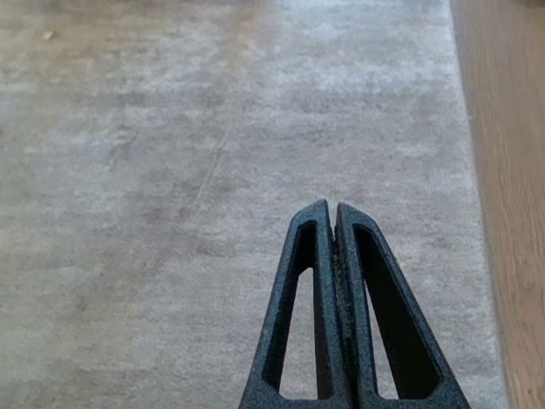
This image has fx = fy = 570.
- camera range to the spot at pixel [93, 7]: 1273 millimetres
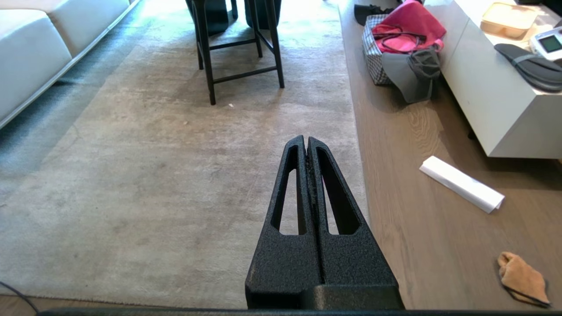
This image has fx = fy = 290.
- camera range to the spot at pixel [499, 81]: 1044 millimetres
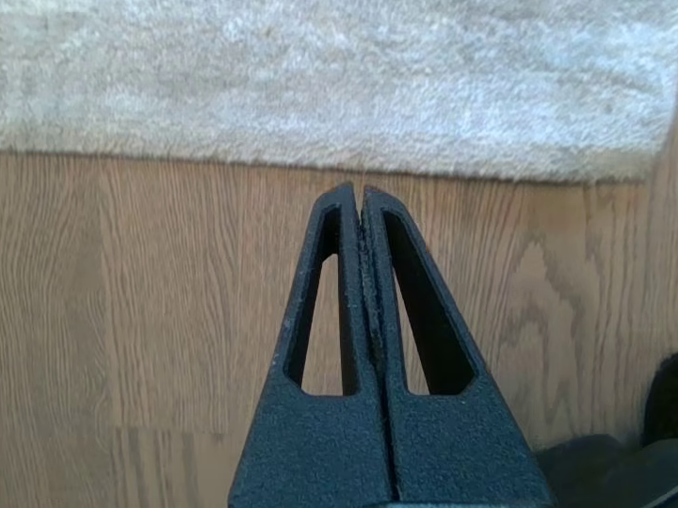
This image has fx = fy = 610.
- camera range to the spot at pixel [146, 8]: 490 millimetres
